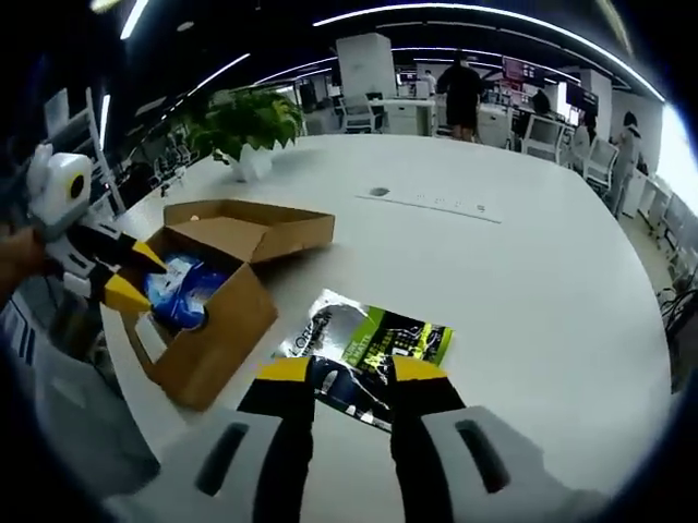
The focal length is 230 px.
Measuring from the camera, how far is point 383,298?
0.27m

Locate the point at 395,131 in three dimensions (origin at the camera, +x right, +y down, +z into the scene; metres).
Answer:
(0.614, -1.697, 2.718)

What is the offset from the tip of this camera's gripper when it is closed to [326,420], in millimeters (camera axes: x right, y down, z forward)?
(-32, 92, 41)

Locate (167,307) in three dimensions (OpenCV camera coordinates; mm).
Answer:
(-246, 68, 233)

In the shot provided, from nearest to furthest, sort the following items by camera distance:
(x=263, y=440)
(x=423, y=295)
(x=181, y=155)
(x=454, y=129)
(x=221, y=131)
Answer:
(x=263, y=440) → (x=423, y=295) → (x=221, y=131) → (x=454, y=129) → (x=181, y=155)

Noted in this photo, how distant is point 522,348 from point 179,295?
1.364ft

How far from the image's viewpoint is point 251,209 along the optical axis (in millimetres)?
411

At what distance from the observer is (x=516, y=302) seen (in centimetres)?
22.6

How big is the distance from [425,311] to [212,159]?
1.67 meters

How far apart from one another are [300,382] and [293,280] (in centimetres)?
23.8

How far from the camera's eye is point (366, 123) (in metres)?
2.86

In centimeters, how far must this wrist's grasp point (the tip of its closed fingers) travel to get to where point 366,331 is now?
11.0

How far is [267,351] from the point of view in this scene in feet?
0.76

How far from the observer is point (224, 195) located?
2.054 ft

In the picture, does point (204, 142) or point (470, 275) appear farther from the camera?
point (204, 142)

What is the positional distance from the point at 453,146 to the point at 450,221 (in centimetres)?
53.4

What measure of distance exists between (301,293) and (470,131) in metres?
2.76

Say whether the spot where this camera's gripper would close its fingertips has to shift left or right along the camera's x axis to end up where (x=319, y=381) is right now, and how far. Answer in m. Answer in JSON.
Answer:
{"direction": "left", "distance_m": 0.041}

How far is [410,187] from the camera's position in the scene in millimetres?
476

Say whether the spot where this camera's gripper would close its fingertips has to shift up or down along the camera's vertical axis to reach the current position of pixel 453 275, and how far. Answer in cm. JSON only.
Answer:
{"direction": "up", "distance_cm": 3.2}

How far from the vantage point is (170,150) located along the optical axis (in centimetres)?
410.3

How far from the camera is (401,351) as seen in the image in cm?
21.1

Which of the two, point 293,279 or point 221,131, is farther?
point 221,131

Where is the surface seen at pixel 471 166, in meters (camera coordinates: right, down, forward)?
(0.349, -0.262, 0.555)

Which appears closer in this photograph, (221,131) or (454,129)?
(221,131)

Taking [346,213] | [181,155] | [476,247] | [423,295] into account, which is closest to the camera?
[423,295]

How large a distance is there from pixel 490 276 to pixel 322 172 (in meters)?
0.51
